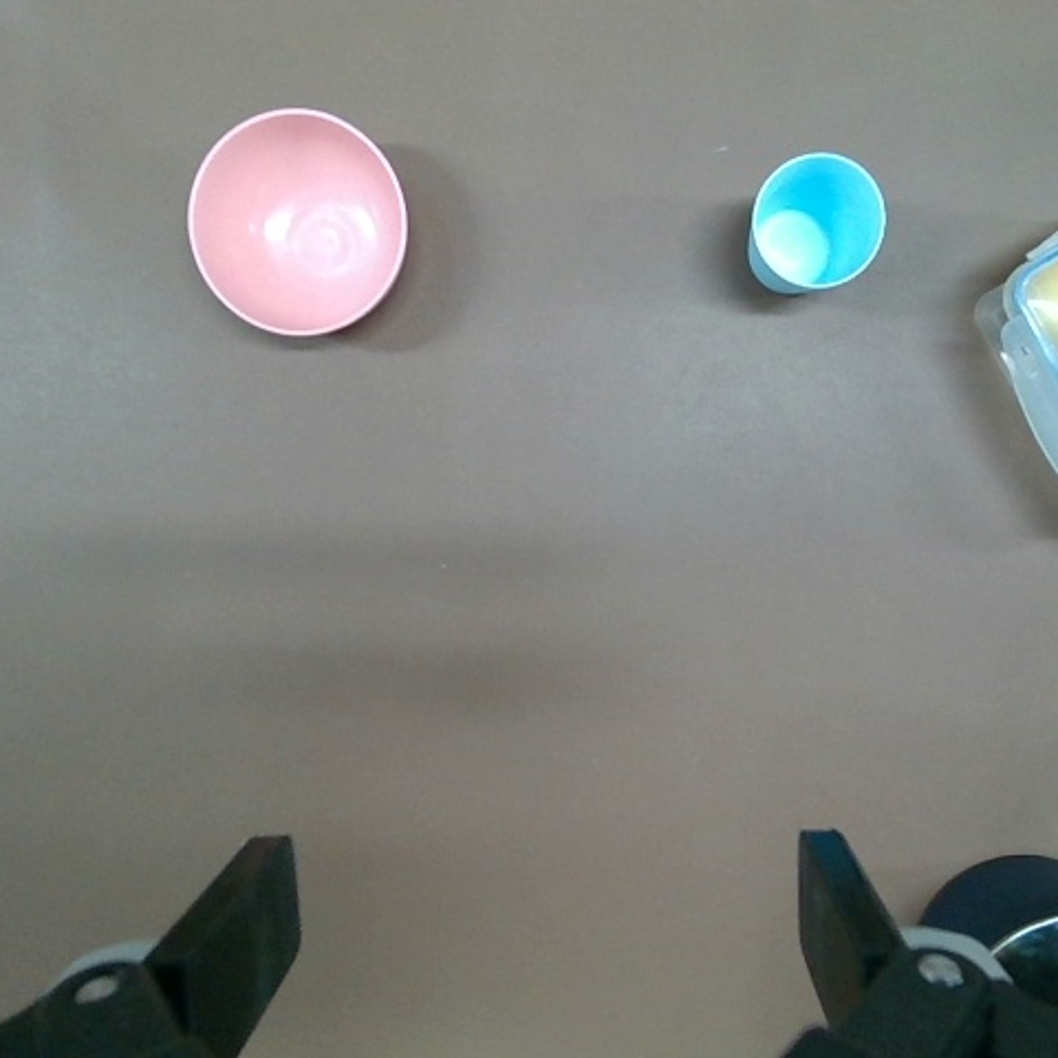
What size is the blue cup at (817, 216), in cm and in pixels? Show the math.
Real size: about 8.9 cm
Edge pixels: (817, 153), (817, 289)
Apparent size = 289 - 153 = 136 px
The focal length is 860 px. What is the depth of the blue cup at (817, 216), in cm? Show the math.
Depth = focal length * real size / apparent size = 860 * 8.9 / 136 = 56.3 cm
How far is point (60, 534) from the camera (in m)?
0.593
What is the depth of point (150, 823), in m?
0.616
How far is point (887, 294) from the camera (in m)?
0.572
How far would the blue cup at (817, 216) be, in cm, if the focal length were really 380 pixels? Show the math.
Depth = focal length * real size / apparent size = 380 * 8.9 / 136 = 24.9 cm
